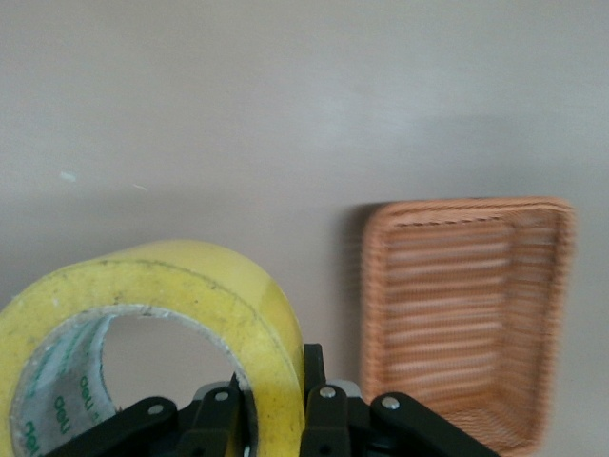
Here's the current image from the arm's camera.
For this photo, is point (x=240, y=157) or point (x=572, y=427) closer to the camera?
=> point (x=240, y=157)
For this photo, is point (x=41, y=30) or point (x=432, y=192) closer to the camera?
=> point (x=41, y=30)
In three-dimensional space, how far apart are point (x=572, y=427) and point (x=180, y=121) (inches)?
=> approx. 27.4 inches
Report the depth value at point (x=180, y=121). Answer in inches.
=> approx. 14.9 inches
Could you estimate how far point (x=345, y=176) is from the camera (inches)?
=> approx. 16.5 inches
